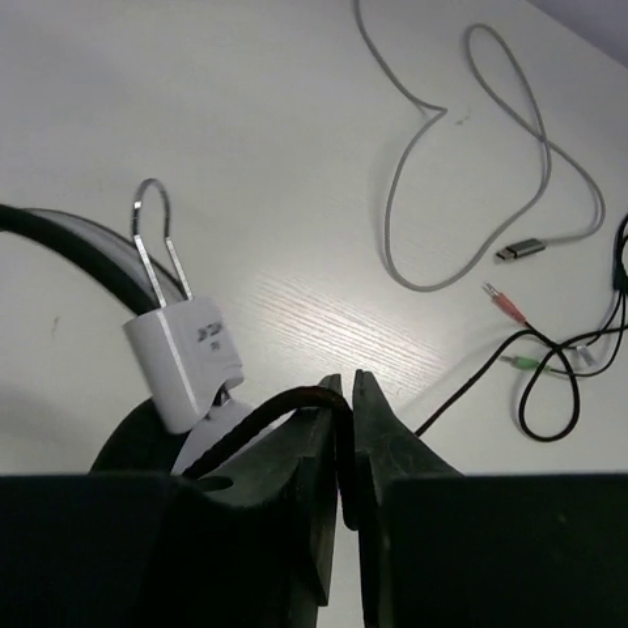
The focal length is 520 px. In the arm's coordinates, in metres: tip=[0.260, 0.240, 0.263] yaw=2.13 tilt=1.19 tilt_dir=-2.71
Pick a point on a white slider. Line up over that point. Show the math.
White slider: pixel (187, 353)
Spot straight below the gripper: (254, 437)
Error right in the image: about -0.045 m
Error up in the image: about 0.009 m
Image right, in the arm's axes = (cos(yaw), sin(yaw)) = (cos(2.13), sin(2.13)) = (-0.531, 0.848)
Image up, in the arm's axes = (-sin(yaw), cos(yaw)) = (-0.848, -0.531)
Move = error right * image right + error up * image up = -0.045 * (-0.531, 0.848) + 0.009 * (-0.848, -0.531) = (0.016, -0.043) m
Target = tip + move = (0.260, 0.240) + (0.016, -0.043) = (0.276, 0.197) m
Length of the move = sqrt(0.016^2 + (-0.043)^2) = 0.046 m
Lined up before the move (within 0.02 m)? 0.046 >= 0.02, so no
